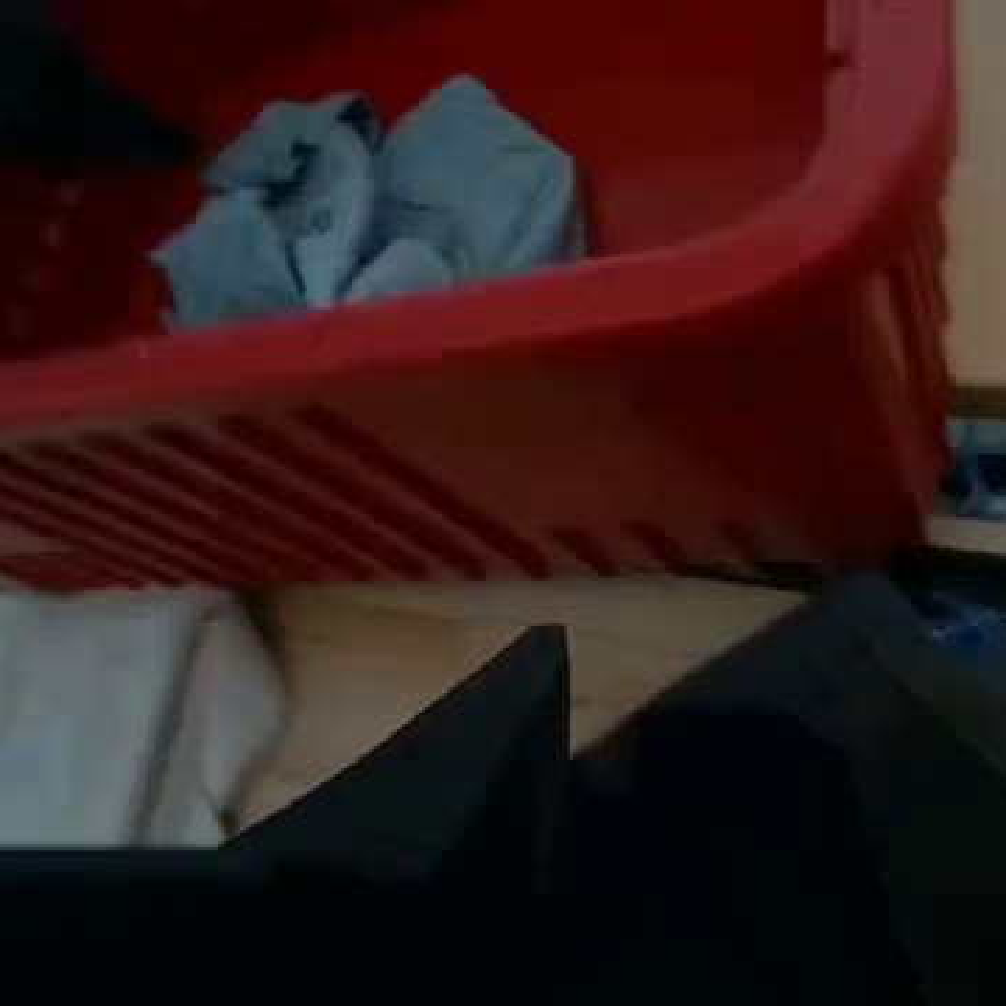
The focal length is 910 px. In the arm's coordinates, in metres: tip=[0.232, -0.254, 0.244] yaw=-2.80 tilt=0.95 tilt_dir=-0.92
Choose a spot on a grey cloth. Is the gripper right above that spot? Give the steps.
Grey cloth: pixel (350, 219)
Spot straight below the gripper: (926, 886)
Offset right in the image ≈ -0.233 m
Offset up in the image ≈ 0.333 m
Image right, in the arm's axes = (cos(yaw), sin(yaw)) = (cos(-2.80), sin(-2.80)) = (-0.942, -0.335)
Image up, in the arm's axes = (-sin(yaw), cos(yaw)) = (0.335, -0.942)
Move = offset right × image right + offset up × image up = -0.233 × (-0.942, -0.335) + 0.333 × (0.335, -0.942) = (0.331, -0.236) m
Goal = tip + move = (0.232, -0.254) + (0.331, -0.236) = (0.563, -0.490) m
Length of the move = √(0.331² + (-0.236)²) = 0.407 m
Lined up (within 0.02 m)? 0.407 ≥ 0.02, so no
